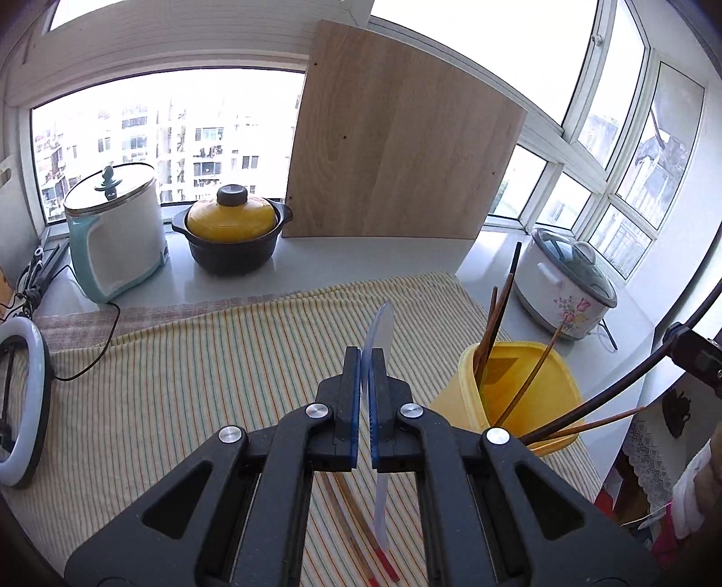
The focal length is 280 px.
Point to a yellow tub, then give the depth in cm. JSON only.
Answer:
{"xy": [537, 384], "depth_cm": 25.4}

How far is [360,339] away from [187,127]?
1.583 feet

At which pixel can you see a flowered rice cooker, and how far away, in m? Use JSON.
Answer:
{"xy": [569, 289], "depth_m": 0.430}

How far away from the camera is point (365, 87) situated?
1.237ft

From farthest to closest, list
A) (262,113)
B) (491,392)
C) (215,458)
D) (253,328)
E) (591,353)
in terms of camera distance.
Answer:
1. (591,353)
2. (262,113)
3. (253,328)
4. (491,392)
5. (215,458)

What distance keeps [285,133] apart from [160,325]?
41.0 centimetres

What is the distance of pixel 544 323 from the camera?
0.492 meters

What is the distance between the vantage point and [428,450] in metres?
0.063

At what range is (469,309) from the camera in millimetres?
482

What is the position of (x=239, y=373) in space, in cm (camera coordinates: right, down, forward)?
(-14.2, 10.2, 28.9)

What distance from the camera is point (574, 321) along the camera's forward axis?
1.471 ft

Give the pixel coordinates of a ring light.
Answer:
[23, 398]

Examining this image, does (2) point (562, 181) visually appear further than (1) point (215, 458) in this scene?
Yes

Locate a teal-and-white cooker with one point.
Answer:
[115,239]

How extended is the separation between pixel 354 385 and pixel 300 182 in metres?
0.428

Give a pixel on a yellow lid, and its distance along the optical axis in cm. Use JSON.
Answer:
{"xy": [233, 235], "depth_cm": 35.3}

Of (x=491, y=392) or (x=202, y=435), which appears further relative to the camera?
(x=491, y=392)

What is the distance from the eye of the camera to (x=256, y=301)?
14.91 inches

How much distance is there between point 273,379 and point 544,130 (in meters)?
0.933

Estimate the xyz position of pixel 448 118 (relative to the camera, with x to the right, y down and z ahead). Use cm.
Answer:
(17.5, -33.6, 47.0)

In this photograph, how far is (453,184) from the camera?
0.590 metres

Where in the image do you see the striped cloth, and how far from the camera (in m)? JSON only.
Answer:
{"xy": [181, 384], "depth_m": 0.252}

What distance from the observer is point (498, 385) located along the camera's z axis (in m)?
0.281
